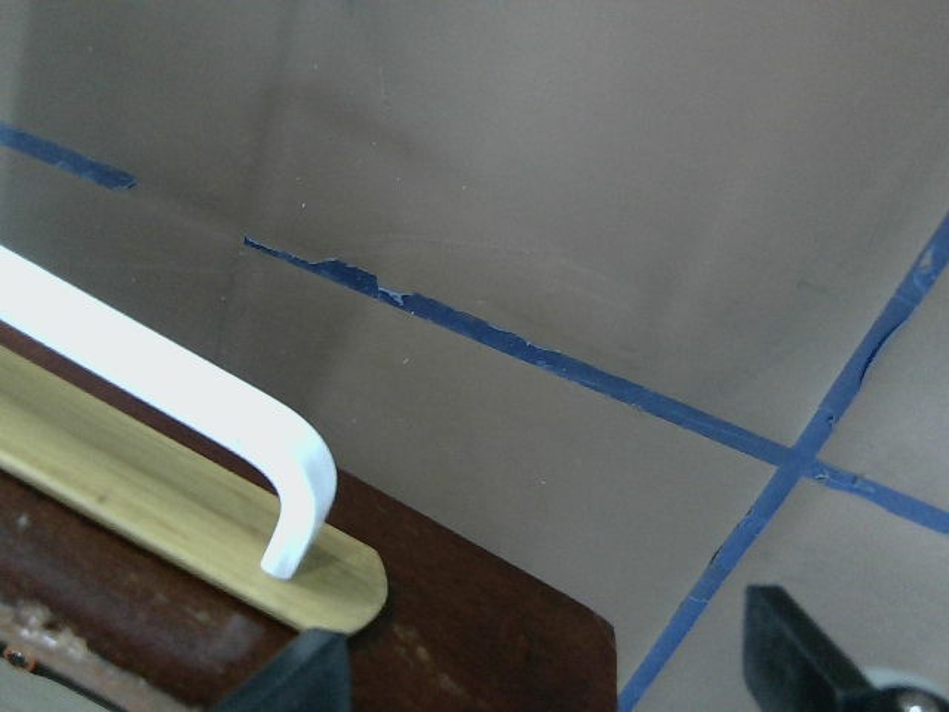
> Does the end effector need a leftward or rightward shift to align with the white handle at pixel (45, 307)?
For the white handle at pixel (45, 307), it's left.
